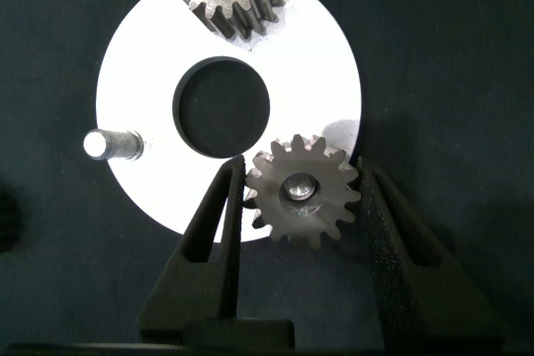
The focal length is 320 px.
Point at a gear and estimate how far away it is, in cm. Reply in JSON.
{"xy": [300, 193], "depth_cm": 12.5}
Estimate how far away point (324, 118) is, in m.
0.155
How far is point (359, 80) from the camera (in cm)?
15.6
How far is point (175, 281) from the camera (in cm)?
7.2
